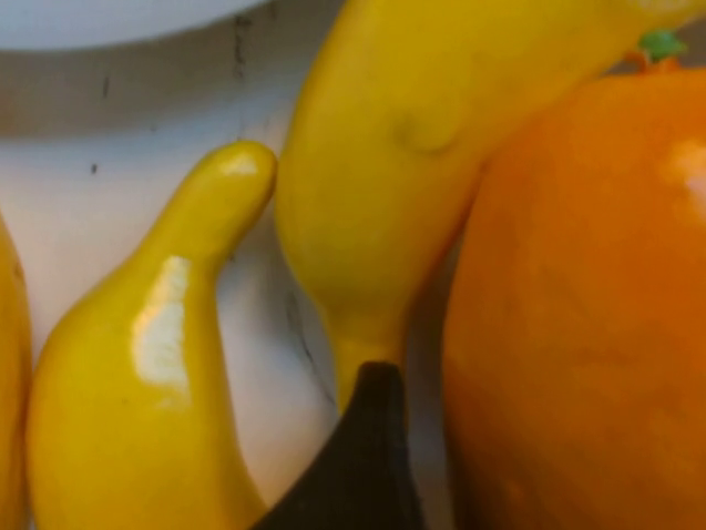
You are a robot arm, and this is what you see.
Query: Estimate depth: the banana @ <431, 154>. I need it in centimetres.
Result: 9.7 centimetres
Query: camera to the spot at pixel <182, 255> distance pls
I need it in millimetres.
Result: 109 millimetres
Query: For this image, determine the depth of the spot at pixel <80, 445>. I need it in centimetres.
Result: 10.3 centimetres
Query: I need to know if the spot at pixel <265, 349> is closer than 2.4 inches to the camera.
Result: no
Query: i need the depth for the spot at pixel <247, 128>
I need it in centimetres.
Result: 12.0 centimetres
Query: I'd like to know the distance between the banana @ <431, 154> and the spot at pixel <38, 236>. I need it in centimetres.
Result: 7.6 centimetres
